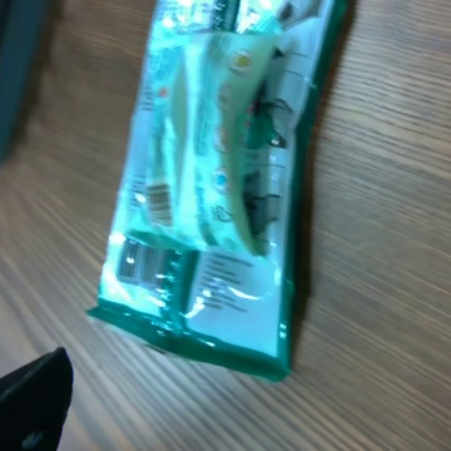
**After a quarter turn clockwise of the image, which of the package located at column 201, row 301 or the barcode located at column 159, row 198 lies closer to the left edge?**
the package

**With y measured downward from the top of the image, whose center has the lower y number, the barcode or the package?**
the barcode

